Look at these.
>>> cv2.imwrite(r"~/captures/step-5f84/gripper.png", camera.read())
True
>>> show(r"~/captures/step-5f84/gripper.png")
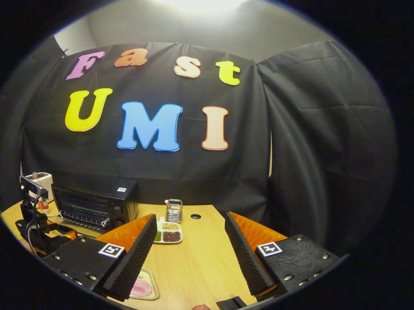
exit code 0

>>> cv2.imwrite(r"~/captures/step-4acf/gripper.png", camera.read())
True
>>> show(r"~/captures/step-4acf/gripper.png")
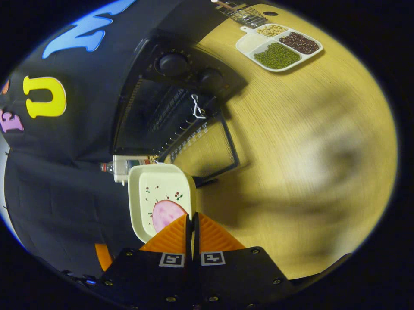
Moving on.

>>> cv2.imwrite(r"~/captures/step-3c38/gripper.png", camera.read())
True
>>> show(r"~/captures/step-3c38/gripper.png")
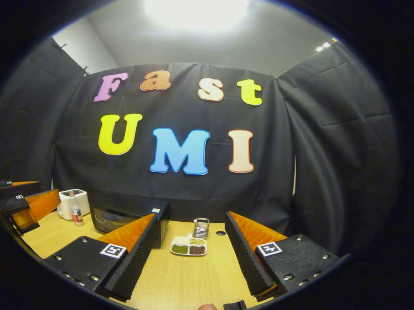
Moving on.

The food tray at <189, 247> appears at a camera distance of 18in.
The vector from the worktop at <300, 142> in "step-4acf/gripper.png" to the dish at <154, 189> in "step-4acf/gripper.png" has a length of 9in.
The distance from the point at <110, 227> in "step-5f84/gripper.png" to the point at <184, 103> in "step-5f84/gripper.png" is 30in.
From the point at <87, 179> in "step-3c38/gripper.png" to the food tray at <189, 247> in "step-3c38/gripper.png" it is 31in.
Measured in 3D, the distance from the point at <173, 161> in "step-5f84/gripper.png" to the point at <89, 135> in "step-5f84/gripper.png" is 19in.
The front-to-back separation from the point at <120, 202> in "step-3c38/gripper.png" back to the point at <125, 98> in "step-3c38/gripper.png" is 11in.
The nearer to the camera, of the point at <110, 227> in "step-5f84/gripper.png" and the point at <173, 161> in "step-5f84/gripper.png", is the point at <110, 227> in "step-5f84/gripper.png".
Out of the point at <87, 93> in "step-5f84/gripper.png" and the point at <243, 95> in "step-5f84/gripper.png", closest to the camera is the point at <87, 93> in "step-5f84/gripper.png".
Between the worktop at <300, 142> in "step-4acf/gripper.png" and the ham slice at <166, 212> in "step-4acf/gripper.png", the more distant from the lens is the ham slice.
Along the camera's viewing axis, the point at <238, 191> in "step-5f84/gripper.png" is 31in out.
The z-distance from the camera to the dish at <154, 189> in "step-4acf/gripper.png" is 8in.
